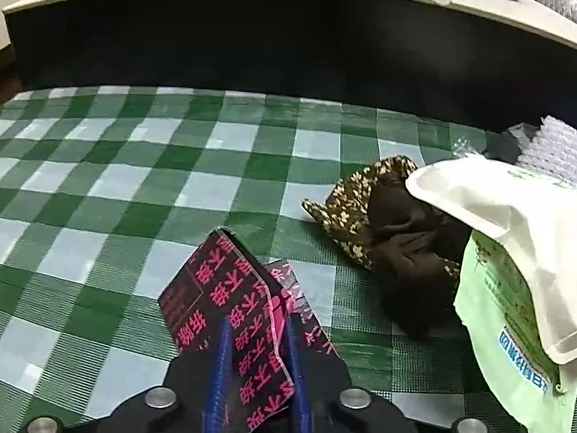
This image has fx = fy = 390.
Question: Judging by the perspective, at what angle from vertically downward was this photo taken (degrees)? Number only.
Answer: 46

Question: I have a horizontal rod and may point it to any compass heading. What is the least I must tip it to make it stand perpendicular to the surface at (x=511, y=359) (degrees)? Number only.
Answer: 64

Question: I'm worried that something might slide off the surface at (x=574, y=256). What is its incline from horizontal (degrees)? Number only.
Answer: 25

